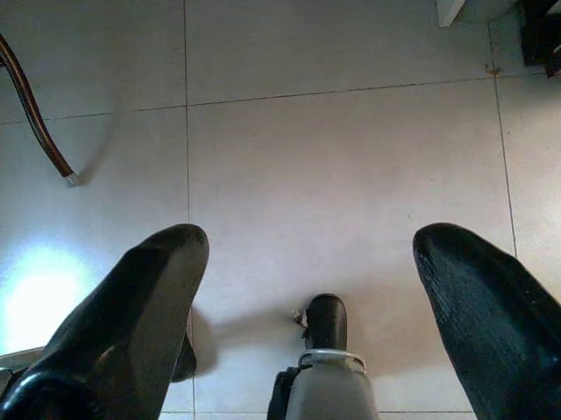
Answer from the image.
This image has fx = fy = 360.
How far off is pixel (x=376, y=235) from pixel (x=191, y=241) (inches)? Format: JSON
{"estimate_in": 22.6}
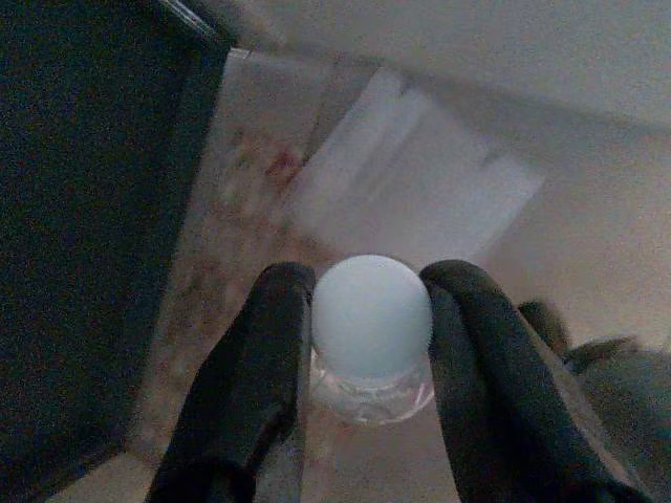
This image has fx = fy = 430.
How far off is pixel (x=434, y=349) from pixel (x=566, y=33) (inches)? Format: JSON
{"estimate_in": 16.7}
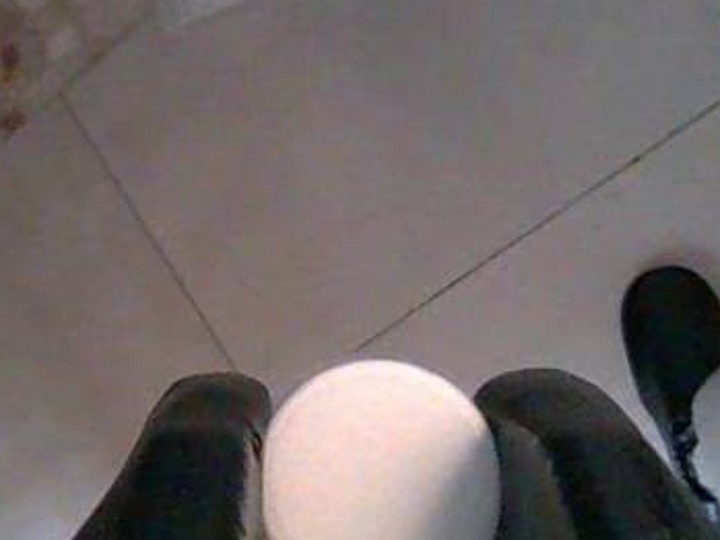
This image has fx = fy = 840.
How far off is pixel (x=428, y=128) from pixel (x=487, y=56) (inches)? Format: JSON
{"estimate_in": 2.6}
